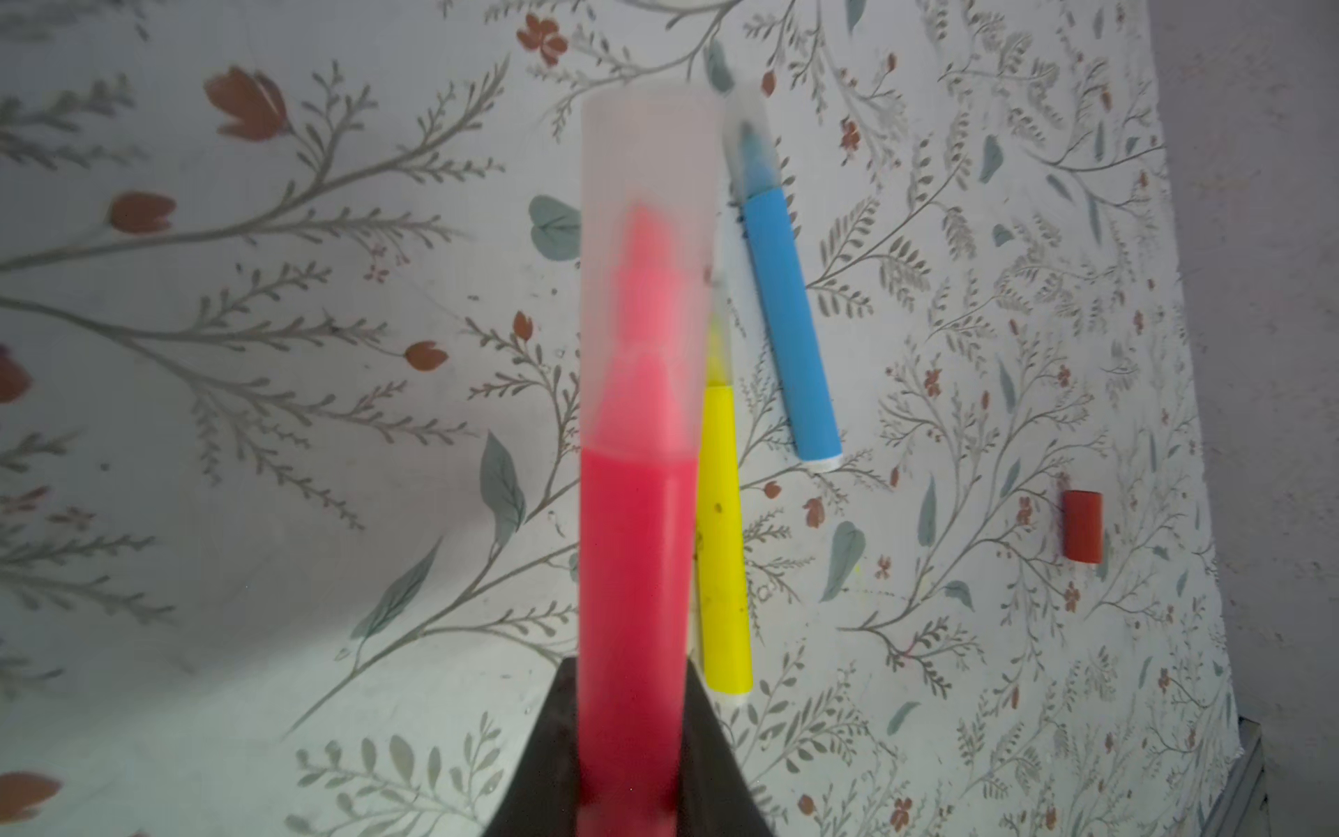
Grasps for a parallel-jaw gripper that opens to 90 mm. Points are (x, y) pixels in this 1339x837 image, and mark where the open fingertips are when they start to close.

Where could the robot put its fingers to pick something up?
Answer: [[732, 318], [817, 308]]

